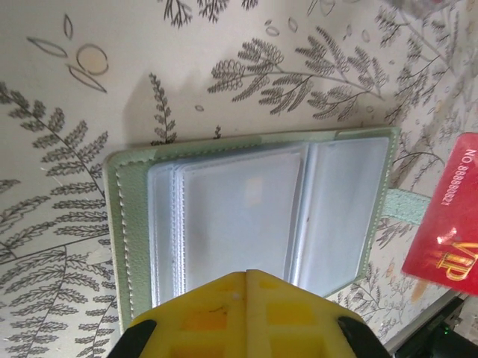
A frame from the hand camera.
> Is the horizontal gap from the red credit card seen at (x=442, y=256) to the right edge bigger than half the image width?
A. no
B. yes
A. no
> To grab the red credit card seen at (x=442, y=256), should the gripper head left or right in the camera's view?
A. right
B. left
A. right
